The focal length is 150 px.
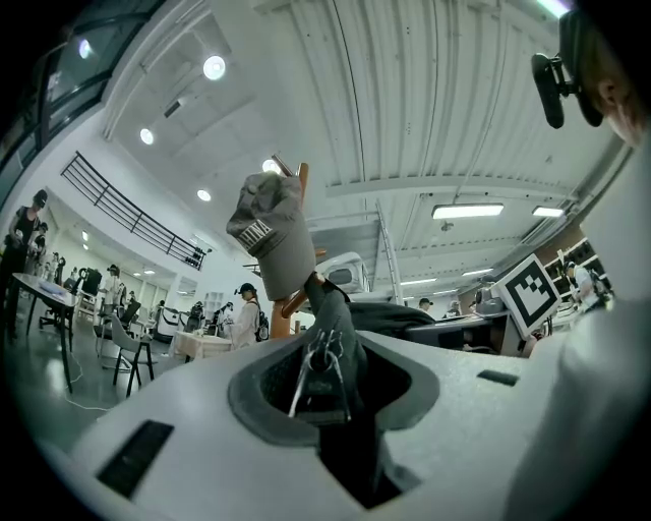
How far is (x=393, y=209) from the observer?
2167 millimetres

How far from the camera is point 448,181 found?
1495 mm

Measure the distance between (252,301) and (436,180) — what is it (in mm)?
2766

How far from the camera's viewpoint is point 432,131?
1.100 m

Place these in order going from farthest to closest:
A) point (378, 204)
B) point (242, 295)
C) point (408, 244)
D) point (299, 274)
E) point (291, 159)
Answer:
point (408, 244)
point (242, 295)
point (291, 159)
point (378, 204)
point (299, 274)

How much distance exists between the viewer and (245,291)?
182.7cm

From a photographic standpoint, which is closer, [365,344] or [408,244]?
[365,344]

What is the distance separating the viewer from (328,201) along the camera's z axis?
183.4 cm

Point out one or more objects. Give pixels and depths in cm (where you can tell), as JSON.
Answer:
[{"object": "rack", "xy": [301, 183]}, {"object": "grey cap", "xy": [273, 239], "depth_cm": 21.5}]

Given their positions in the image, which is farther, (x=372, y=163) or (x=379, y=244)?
(x=372, y=163)

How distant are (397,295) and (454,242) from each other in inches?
138.91

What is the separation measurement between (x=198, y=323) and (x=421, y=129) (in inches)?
205.50

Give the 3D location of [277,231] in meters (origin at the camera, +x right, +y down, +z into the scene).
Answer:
(-0.074, -0.037, 0.214)

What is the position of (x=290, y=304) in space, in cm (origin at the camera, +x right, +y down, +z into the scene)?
(-5.6, 7.1, 21.7)

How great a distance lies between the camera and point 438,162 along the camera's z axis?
139.4 cm

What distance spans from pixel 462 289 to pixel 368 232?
5.597 m

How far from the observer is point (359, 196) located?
5.770 ft

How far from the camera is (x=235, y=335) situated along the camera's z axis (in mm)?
1554
